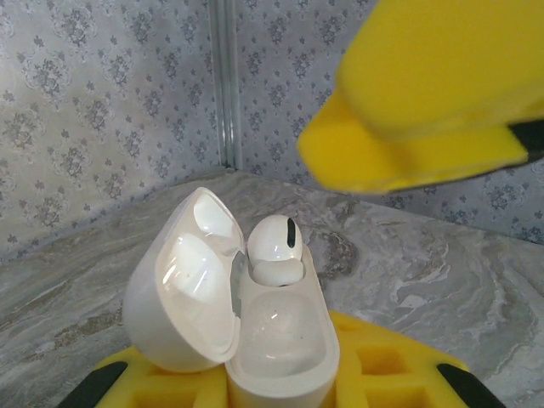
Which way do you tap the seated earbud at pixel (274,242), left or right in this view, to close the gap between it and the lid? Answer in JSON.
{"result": "left"}

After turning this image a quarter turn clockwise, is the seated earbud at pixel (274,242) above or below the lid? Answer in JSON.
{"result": "below"}

